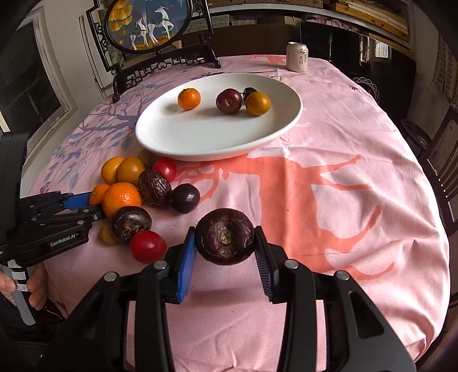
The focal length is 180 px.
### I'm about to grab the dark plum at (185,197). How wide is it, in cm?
about 2.7 cm

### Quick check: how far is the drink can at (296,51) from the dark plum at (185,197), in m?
about 0.481 m

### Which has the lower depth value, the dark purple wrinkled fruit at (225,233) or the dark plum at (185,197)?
the dark purple wrinkled fruit

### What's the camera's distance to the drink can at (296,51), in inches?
about 13.6 in

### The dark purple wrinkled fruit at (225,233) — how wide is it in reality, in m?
about 0.037 m

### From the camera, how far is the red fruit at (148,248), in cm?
about 12.5 cm

